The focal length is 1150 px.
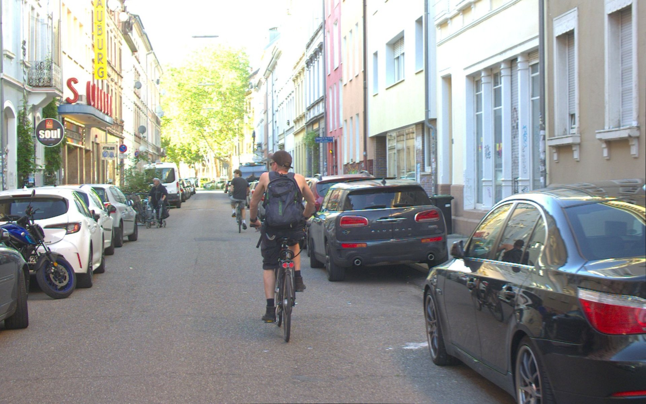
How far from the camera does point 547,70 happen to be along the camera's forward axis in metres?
21.6

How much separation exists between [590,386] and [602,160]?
1210cm

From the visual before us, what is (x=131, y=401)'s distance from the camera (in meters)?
8.04

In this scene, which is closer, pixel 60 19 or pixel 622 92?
pixel 622 92

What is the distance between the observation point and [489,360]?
8578 millimetres

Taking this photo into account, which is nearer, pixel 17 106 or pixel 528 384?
pixel 528 384

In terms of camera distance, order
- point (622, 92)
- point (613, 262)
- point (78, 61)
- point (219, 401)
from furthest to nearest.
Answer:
point (78, 61) → point (622, 92) → point (219, 401) → point (613, 262)

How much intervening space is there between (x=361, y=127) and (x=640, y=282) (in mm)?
40386

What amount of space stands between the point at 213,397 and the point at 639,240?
3.33 metres

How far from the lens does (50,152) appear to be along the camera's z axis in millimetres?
42119

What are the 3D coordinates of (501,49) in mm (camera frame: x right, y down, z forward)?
(3706, -3023, 23699)

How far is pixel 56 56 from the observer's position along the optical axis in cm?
4327

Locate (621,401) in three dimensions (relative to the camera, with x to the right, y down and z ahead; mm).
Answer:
(1460, 982, 5596)

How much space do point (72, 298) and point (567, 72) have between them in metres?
9.09

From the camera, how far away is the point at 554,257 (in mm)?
6599

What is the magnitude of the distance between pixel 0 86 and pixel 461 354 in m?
25.9

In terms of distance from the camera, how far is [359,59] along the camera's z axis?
46.2 m

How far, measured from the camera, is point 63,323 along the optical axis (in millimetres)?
12314

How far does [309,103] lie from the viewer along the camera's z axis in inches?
2983

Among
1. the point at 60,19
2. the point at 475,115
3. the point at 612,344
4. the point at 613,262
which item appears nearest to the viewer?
the point at 612,344

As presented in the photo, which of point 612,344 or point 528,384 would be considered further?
point 528,384

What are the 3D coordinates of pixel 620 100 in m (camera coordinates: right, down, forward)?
(4.32, -1.39, 16.61)

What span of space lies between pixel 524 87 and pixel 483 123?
3.43 metres
